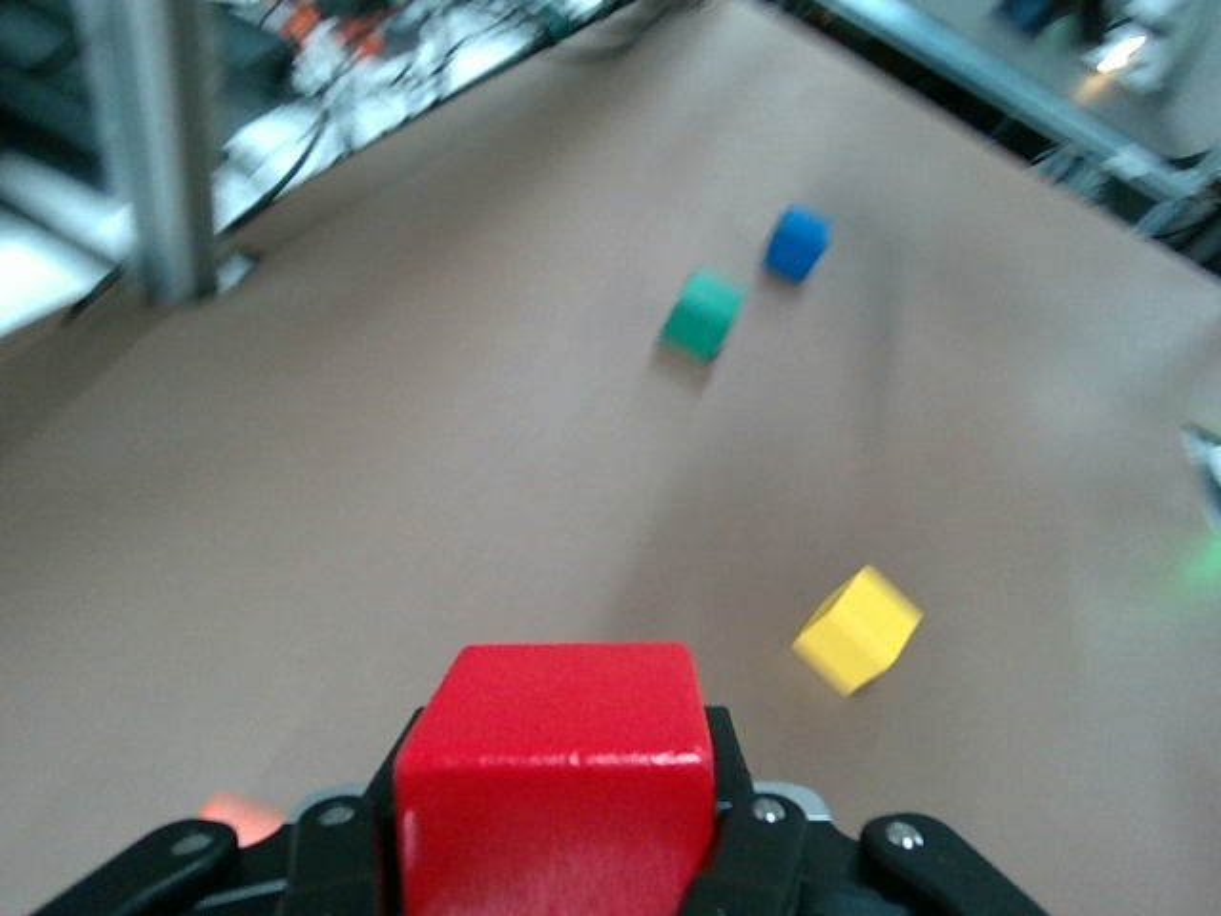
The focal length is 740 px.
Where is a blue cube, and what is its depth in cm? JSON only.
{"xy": [804, 233], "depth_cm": 74.8}
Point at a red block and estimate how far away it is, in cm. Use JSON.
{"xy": [554, 771], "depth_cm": 11.0}
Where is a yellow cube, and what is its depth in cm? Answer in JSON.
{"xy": [853, 638], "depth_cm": 46.5}
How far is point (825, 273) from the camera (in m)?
0.829
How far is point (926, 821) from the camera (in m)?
0.108
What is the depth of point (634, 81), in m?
0.969
